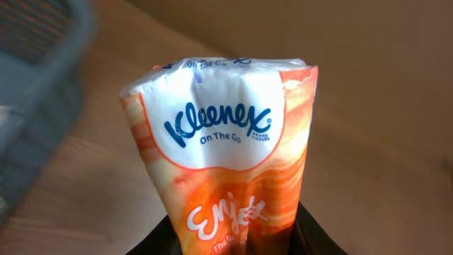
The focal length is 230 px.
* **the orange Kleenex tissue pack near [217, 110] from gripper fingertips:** 5.3 centimeters.
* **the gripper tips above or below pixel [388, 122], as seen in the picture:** Below.
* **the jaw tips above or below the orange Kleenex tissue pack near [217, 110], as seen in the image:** Below.
